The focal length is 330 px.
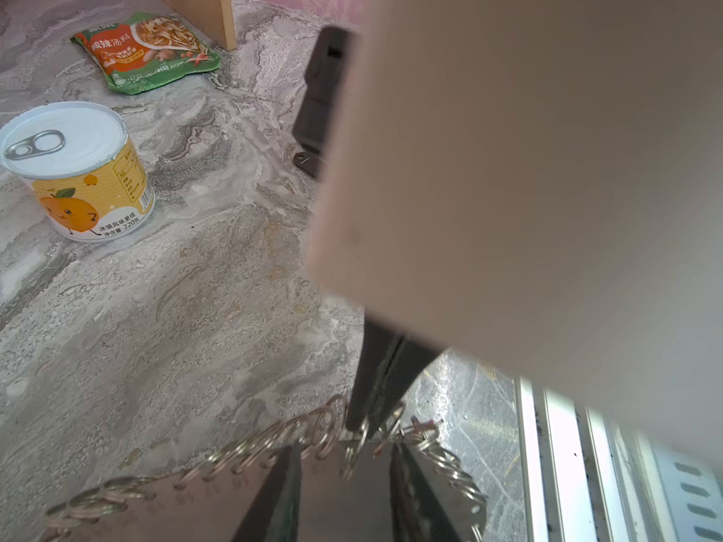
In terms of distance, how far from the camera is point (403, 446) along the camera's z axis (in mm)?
88

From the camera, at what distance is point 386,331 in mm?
96

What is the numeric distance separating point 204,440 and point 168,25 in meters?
0.450

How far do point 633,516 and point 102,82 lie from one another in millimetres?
572

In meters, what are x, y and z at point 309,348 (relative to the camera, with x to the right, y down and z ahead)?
(-0.037, 0.051, 0.226)

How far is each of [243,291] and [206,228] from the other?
6.7 cm

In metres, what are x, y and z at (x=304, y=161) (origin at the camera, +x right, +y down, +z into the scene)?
(-0.057, -0.101, 0.323)

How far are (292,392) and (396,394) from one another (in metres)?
0.126

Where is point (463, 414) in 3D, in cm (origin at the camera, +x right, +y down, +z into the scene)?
(6.7, 9.0, 22.1)

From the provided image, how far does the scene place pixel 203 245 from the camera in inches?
10.06

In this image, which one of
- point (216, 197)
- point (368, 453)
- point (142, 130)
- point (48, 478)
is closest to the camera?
point (368, 453)

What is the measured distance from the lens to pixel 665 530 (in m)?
0.206

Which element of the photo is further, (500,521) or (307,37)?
(307,37)

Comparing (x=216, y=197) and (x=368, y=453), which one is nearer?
(x=368, y=453)

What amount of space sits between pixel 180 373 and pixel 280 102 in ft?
0.972

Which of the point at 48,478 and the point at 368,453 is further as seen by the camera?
the point at 48,478

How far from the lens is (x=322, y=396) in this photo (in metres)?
0.211

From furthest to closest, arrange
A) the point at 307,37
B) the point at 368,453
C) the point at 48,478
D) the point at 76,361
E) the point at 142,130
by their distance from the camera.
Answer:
the point at 307,37 > the point at 142,130 > the point at 76,361 > the point at 48,478 > the point at 368,453

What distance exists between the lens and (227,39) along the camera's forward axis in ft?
1.320

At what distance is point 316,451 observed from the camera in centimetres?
11.4

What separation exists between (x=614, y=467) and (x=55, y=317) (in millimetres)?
378

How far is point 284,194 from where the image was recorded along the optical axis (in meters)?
0.299

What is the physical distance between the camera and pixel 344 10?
0.528 meters
